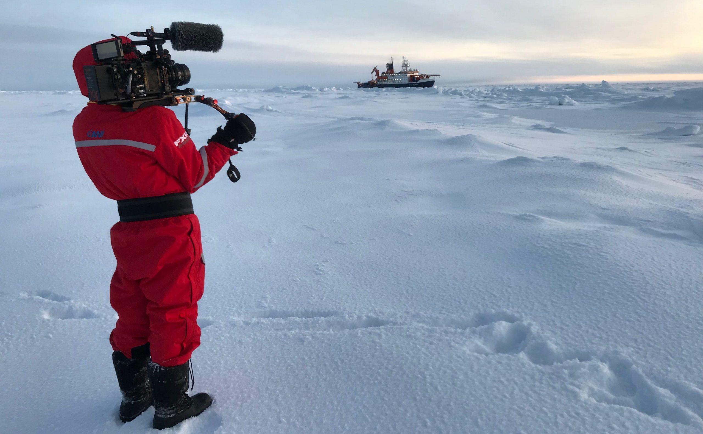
what length is the black winter boot located at [133, 382]
Answer:
0.3 meters
Distance from the black glove located at [235, 131] to the black winter boot located at [133, 382]?
Answer:
1.2 meters
